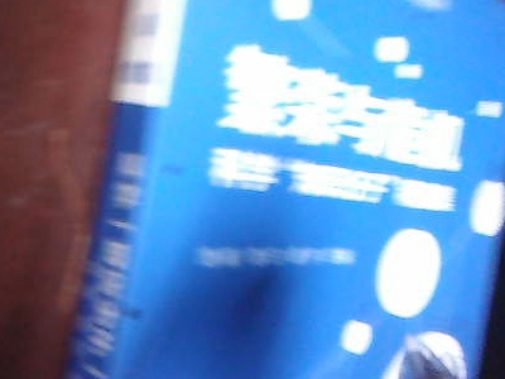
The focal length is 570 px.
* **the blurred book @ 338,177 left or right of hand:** right
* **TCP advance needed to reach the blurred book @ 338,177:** 0.066 m
